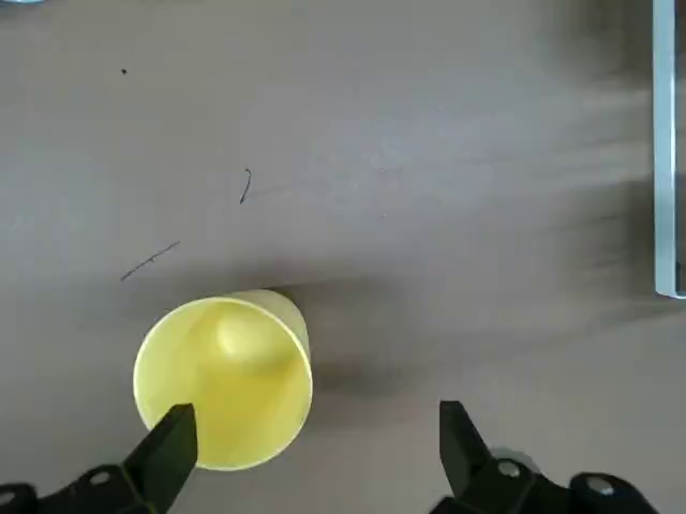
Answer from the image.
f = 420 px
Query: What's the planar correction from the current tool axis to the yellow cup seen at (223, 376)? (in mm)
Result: 62 mm left, then 23 mm down.
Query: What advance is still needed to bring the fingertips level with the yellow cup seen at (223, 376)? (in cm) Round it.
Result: Approximately 8 cm.
